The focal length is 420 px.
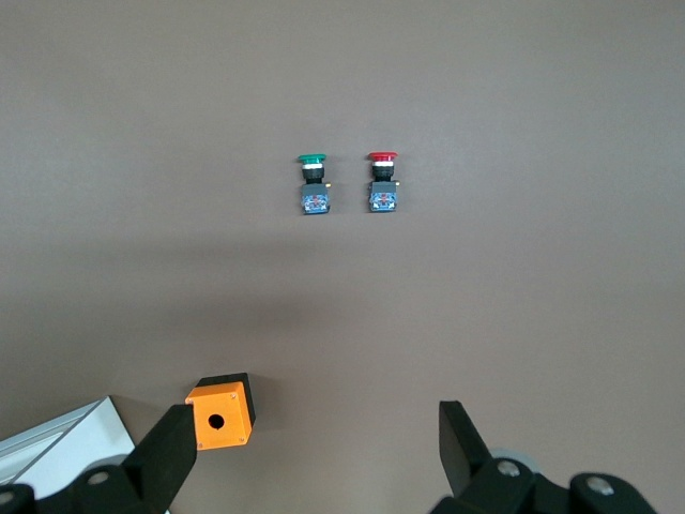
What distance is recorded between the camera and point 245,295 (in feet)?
1.974

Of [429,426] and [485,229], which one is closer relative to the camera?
[485,229]

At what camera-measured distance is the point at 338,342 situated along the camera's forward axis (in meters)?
0.614

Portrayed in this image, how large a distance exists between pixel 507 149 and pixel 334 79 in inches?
10.00

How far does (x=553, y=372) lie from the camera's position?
621 mm

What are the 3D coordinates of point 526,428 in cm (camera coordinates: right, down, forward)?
(28.0, 26.3, 63.6)

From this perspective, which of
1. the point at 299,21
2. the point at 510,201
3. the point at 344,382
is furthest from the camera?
the point at 344,382

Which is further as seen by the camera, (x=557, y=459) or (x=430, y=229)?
(x=557, y=459)

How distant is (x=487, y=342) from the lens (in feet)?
2.011

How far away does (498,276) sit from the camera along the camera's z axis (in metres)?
0.596

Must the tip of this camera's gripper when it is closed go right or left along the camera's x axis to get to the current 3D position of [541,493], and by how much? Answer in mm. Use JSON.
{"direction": "right", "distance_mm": 59}

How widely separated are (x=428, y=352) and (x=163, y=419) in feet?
1.711

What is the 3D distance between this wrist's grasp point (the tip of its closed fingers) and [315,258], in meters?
0.434

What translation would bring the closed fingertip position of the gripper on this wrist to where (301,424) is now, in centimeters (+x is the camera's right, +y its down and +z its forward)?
(-5.6, 19.6, 47.2)

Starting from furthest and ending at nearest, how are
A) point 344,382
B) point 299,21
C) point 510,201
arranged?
point 344,382
point 510,201
point 299,21

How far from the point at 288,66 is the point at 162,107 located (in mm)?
180

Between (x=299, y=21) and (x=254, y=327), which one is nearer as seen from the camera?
(x=299, y=21)

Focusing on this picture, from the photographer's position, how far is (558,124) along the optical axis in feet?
1.838

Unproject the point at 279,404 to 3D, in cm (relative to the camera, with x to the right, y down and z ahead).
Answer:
(-9.9, 22.2, 63.1)

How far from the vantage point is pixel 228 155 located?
1.865 ft

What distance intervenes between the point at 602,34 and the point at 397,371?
0.538 meters

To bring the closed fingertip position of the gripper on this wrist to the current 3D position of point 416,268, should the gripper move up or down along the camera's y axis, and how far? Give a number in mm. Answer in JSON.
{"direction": "up", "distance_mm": 46}

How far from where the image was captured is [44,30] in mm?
542

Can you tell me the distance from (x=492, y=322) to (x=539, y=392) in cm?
13.6

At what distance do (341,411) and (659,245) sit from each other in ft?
1.717

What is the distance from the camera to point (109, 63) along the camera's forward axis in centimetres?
54.9

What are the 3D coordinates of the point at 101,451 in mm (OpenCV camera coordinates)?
(-336, 265, 565)
